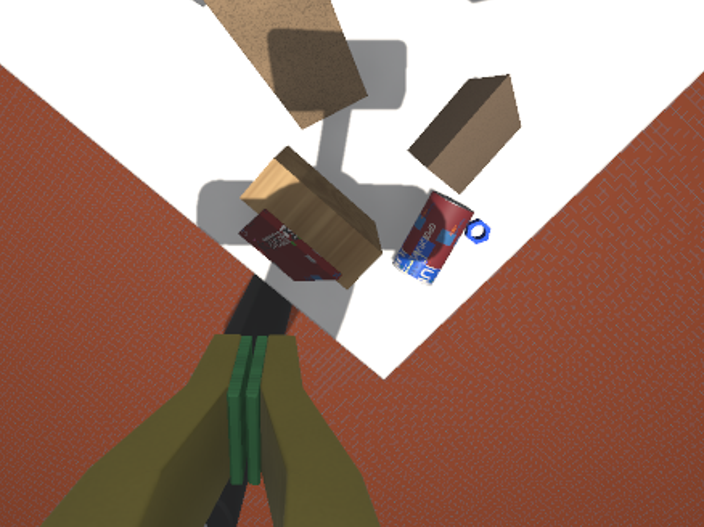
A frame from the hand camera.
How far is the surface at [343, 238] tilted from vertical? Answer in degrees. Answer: 90
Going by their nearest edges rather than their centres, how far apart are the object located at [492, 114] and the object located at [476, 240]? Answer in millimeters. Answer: 21
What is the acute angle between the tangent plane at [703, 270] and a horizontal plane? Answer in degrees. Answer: 0
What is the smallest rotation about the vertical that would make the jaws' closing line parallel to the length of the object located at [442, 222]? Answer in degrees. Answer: 65
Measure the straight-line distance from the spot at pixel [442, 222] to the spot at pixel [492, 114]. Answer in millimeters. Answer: 85
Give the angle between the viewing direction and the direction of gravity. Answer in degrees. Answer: 18
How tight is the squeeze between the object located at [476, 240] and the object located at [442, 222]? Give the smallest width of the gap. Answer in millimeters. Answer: 6
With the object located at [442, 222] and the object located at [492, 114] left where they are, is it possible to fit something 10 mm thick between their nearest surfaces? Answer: Nope.
